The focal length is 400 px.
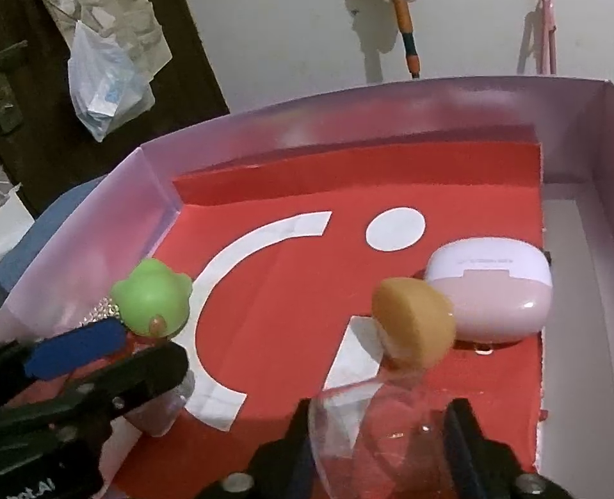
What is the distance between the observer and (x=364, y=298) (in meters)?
0.178

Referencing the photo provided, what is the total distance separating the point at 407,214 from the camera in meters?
0.208

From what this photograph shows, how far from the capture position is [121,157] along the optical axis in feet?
3.096

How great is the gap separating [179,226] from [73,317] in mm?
106

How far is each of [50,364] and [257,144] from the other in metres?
0.176

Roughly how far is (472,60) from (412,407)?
1155 mm

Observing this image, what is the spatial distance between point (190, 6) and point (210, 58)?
21.5 cm

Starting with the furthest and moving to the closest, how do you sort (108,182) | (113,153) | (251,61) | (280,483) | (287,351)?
1. (251,61)
2. (113,153)
3. (108,182)
4. (287,351)
5. (280,483)

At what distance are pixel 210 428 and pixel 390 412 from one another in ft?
0.319

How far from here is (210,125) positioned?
0.250m

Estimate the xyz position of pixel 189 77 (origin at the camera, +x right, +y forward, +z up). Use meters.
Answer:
(-0.405, 1.174, 0.571)

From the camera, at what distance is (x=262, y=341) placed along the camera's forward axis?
7.16 inches

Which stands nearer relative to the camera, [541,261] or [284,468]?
[284,468]

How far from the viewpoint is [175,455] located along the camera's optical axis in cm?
14.8

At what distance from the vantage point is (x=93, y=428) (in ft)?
0.327

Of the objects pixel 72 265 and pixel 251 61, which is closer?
pixel 72 265

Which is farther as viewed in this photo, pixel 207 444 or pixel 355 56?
pixel 355 56

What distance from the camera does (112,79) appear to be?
2.539ft

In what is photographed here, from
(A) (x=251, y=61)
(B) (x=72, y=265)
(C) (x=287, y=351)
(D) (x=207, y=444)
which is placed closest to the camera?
(D) (x=207, y=444)

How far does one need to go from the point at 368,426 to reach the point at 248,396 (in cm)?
8.4

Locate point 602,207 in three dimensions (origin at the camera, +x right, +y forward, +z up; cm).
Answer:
(15.2, 16.4, 2.9)

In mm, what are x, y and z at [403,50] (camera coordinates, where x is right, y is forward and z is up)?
(255, 1041, 603)

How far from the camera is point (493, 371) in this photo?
0.126 m
